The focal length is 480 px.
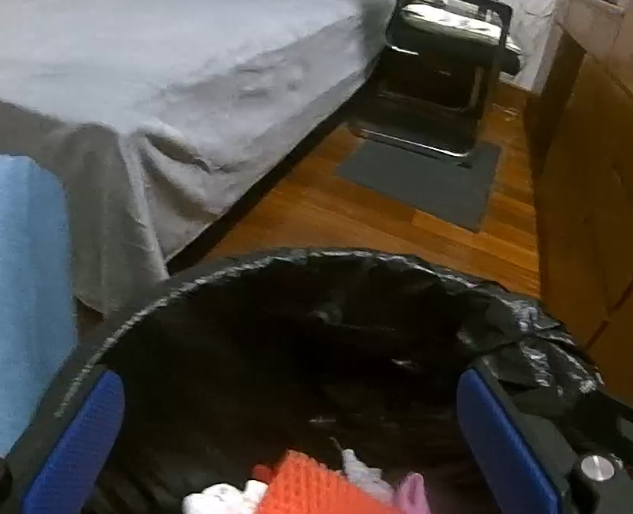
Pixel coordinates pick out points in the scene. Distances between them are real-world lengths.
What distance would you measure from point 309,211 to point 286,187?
125 millimetres

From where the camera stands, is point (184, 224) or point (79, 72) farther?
point (184, 224)

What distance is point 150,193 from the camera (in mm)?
720

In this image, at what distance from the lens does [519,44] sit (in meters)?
2.11

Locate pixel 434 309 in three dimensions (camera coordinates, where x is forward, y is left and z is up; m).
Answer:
(0.330, -0.085, -0.037)

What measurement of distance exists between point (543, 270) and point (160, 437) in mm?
1257

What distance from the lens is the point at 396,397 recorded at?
14.24 inches

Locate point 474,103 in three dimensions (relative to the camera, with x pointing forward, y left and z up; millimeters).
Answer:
(2001, -725, 696)

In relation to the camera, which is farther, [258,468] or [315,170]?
[315,170]

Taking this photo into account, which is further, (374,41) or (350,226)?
(374,41)

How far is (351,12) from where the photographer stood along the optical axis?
149.0 cm

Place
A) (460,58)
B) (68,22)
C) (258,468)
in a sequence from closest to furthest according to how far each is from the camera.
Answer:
(258,468) → (68,22) → (460,58)

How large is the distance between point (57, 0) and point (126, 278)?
110.7 cm

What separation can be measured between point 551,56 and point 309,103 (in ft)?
4.44

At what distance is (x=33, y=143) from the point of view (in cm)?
66.8

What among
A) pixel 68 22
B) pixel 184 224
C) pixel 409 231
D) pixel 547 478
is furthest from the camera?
pixel 409 231

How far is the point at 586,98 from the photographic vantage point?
4.088 ft

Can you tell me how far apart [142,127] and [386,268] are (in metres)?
0.48

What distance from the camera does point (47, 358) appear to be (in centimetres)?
28.3

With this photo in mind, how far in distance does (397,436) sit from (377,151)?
1.39 m

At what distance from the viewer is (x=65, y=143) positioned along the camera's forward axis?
64.0 centimetres

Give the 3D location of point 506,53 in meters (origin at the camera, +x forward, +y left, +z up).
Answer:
(1.419, -0.652, 0.685)

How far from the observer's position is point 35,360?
0.876 ft
